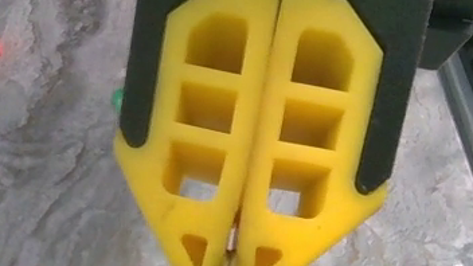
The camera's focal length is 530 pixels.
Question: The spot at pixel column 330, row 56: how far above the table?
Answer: 231 millimeters

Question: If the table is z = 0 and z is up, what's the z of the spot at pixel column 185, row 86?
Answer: 232 millimeters

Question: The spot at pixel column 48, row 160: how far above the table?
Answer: 0 millimeters

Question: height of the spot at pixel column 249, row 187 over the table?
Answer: 219 millimeters

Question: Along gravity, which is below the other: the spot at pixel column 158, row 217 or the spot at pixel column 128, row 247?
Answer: the spot at pixel column 128, row 247

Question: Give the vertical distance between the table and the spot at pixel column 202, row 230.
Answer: 214 millimeters

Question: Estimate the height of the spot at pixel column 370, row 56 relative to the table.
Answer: 234 millimeters

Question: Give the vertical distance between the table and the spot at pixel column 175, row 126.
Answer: 228 millimeters

